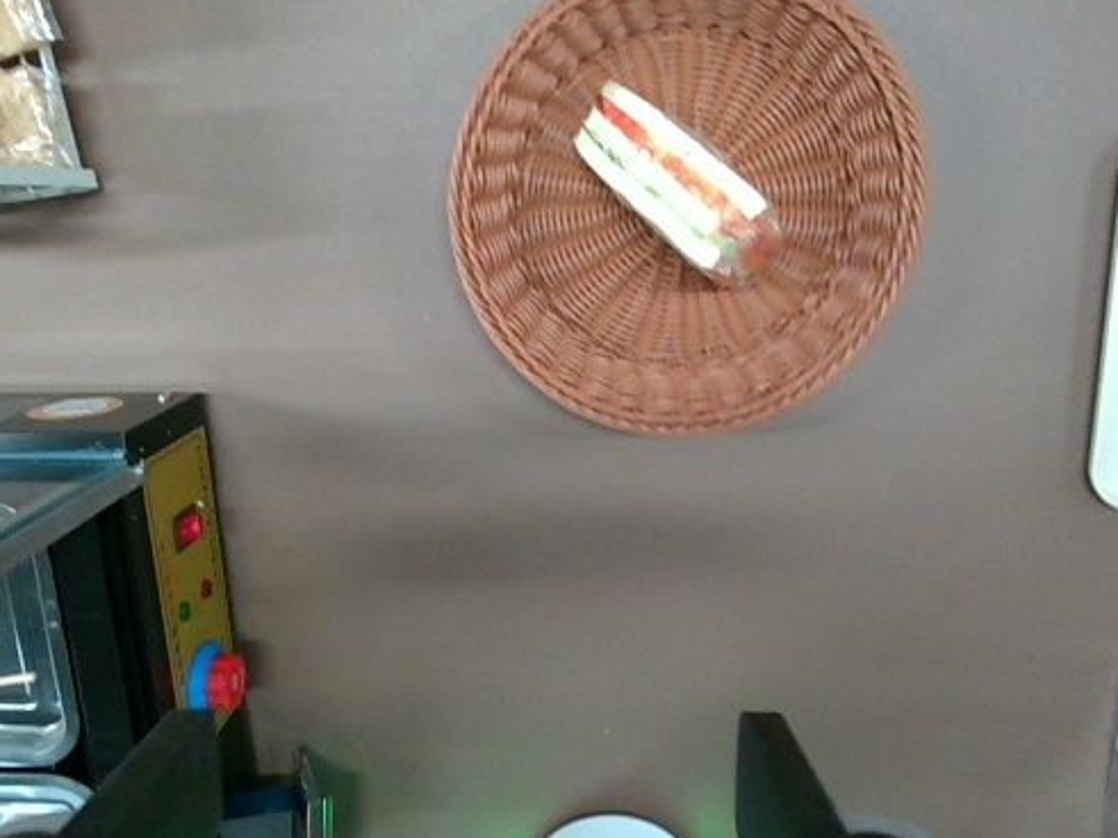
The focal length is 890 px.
grip width for the sandwich (centimeters)	5
the sandwich observed depth (centimeters)	50
